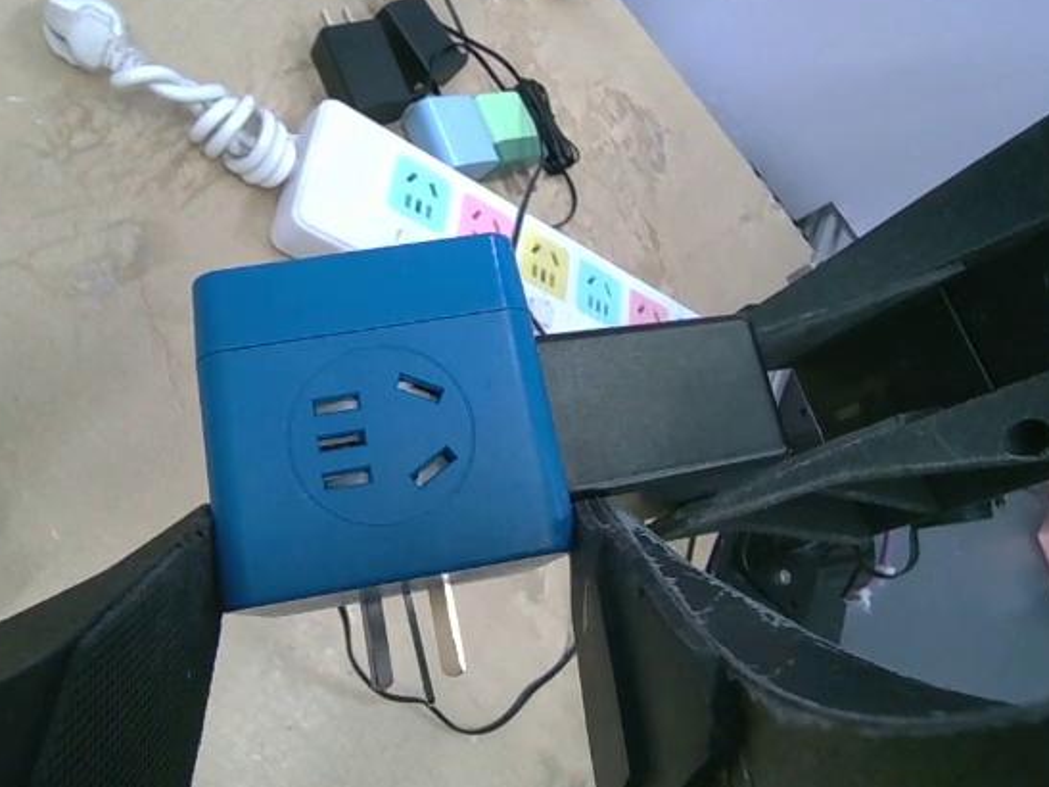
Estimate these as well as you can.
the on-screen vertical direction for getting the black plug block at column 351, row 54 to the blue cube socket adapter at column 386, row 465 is down
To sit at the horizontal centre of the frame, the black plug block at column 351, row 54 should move right.
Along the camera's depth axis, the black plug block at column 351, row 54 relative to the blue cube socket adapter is farther.
